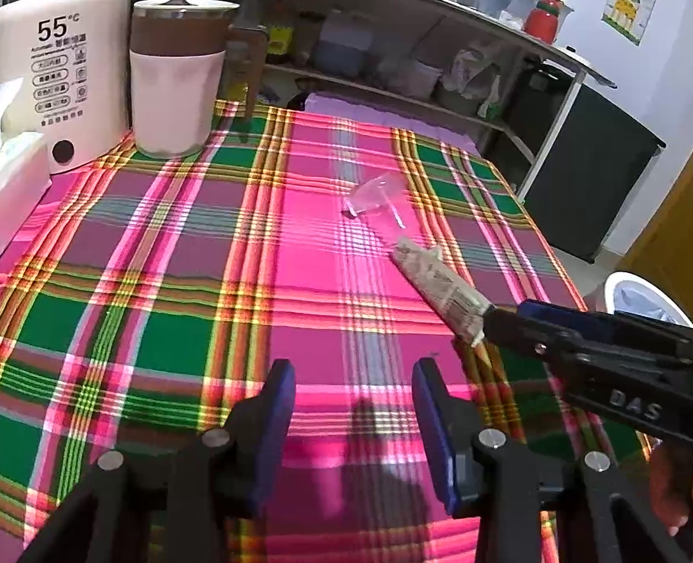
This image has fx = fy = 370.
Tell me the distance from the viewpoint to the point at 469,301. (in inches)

8 inches.

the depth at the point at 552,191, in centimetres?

124 centimetres.

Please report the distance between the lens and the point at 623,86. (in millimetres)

1022 millimetres.

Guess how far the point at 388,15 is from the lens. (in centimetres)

97 centimetres.

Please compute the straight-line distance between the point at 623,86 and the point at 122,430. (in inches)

70 inches.

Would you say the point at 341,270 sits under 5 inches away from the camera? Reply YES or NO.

NO.

